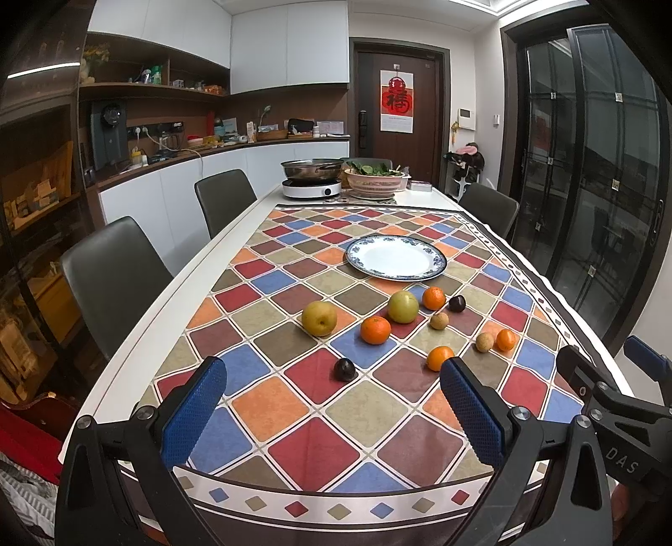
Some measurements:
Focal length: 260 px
> Camera distance of the yellow pear at (320, 317)?
0.334 metres
> How far back from the patterned tablecloth at (357, 420) is the dark plum at (345, 370) along the optical axis?
0.038 metres
> Need the closer of the green apple at (402, 307) and the spot at (425, 219) to the camera.
the green apple at (402, 307)
> How much farther into the scene does the spot at (162, 220) lie than the spot at (348, 233)?
0.332 metres
> How far into the scene is the spot at (124, 229), counting from the camera?
0.657 metres
